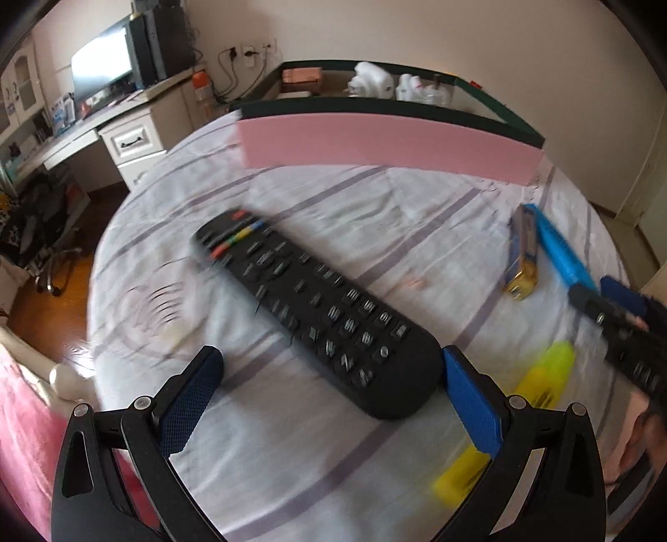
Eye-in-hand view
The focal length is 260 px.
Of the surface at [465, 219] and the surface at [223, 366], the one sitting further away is the surface at [465, 219].
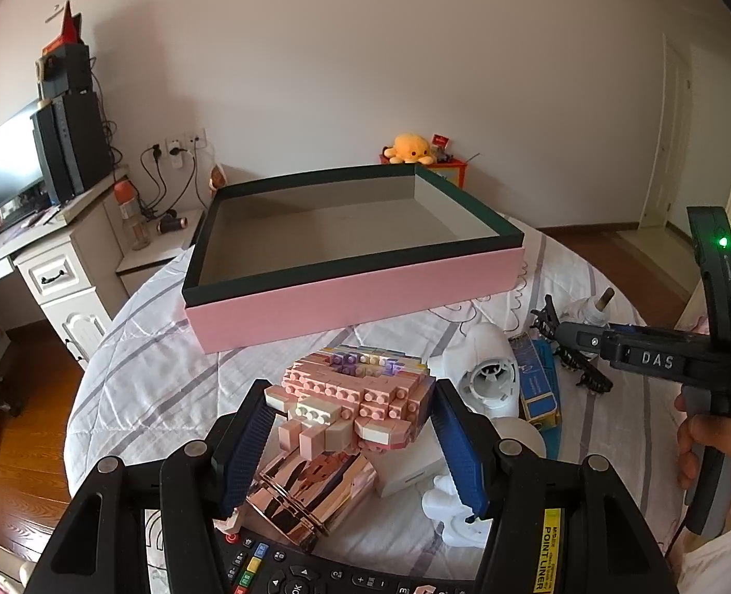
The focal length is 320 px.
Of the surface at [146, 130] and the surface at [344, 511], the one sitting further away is the surface at [146, 130].
